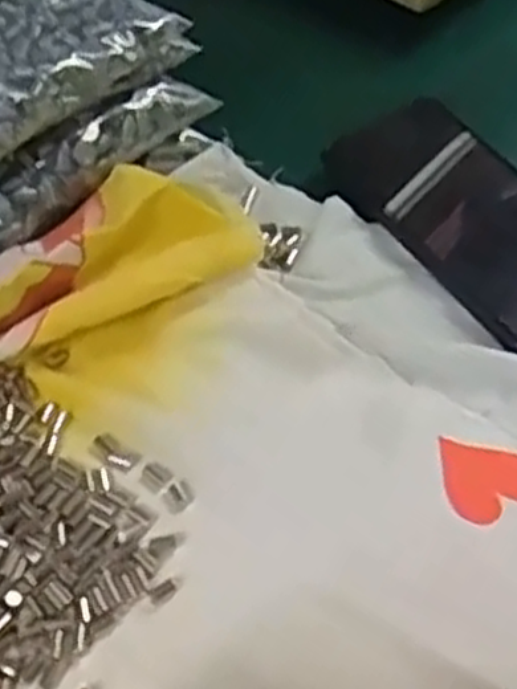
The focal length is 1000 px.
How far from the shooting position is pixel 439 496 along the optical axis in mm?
422

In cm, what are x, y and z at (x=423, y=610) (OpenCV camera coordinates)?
(6.4, 10.2, 39.1)

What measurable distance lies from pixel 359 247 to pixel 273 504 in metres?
0.15

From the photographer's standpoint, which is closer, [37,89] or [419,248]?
[37,89]

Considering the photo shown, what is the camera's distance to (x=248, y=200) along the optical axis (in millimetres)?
534

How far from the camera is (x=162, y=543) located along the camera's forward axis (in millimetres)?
407

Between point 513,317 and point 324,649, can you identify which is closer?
point 324,649

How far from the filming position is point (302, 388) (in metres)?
0.45

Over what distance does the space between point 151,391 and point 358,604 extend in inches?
5.13

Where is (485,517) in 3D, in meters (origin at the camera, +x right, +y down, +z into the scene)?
(0.094, 0.071, 0.416)

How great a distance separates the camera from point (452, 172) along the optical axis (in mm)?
510

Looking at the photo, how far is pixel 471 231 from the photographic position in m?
0.49

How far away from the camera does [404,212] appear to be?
1.675 feet

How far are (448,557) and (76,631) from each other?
0.15 m

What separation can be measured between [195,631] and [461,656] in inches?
3.96

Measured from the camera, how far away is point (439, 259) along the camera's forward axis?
1.622ft

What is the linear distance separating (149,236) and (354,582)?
18.4 cm

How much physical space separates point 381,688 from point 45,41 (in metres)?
0.32

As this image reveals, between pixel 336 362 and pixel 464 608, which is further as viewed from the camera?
pixel 336 362

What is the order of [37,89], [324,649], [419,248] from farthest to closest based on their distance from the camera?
[419,248] → [37,89] → [324,649]

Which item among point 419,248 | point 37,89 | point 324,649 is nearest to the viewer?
point 324,649

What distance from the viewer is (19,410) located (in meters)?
0.45

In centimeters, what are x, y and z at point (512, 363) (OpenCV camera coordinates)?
(11.4, 0.8, 45.2)
